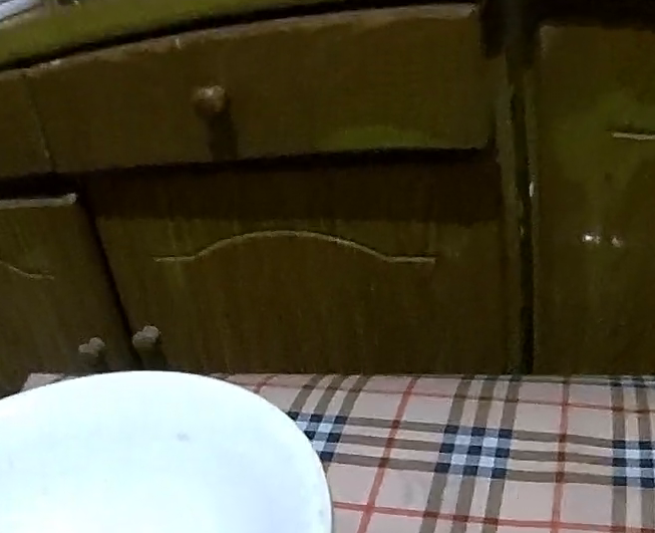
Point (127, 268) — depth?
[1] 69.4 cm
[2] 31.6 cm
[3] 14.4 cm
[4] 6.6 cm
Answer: 1
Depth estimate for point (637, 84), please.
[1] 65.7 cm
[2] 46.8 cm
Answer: 2
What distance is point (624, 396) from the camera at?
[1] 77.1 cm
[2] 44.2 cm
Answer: 2
